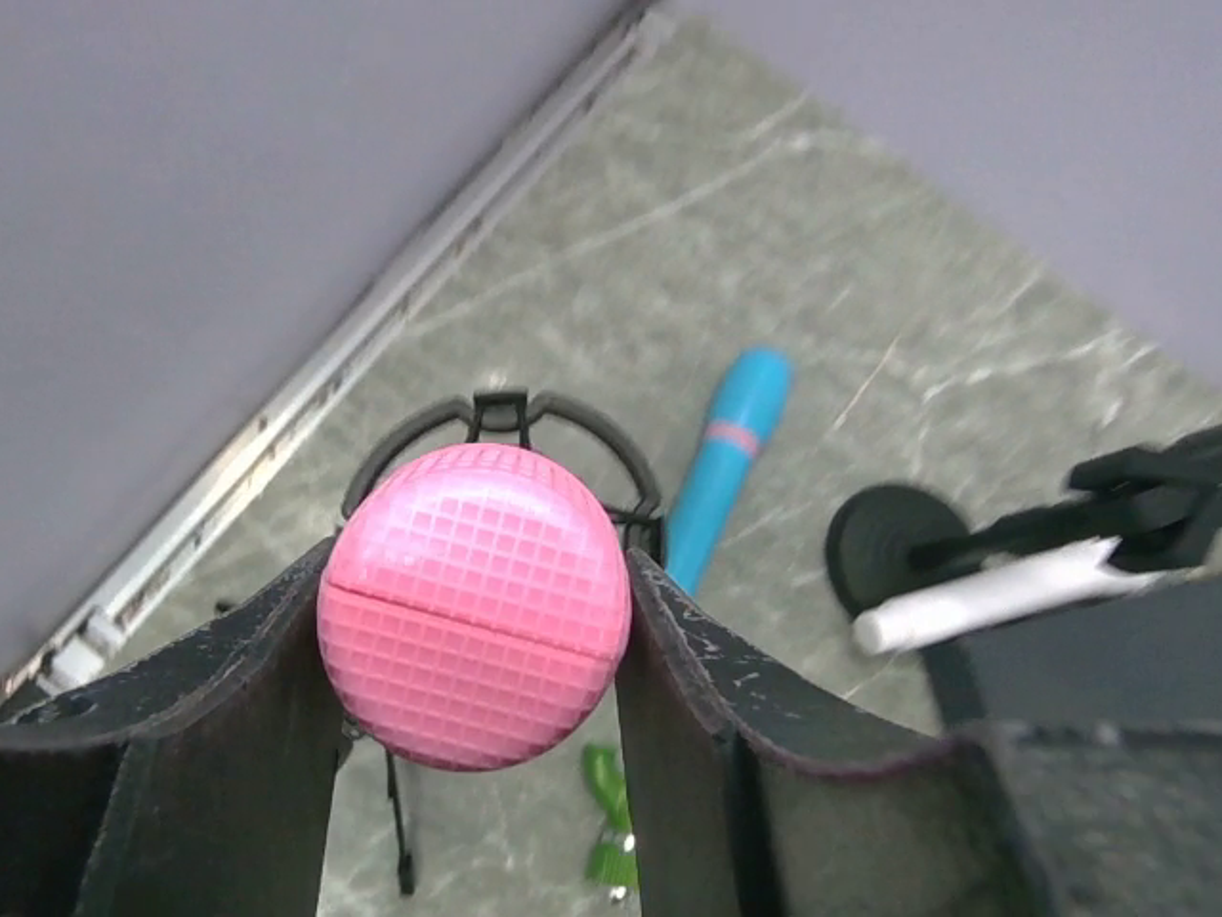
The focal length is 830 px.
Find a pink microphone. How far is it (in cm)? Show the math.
Location: (474, 621)
Edge pixels: (384, 744), (567, 471)
Span in pixels = √((567 − 384)² + (744 − 471)²) = 329 px
Actual span ≈ 4.4 cm
Depth = focal length × actual span ÷ span in pixels = 830 × 4.4 ÷ 329 = 11.1 cm
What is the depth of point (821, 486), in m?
0.568
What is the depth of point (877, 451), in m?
0.581
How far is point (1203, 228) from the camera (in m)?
0.550
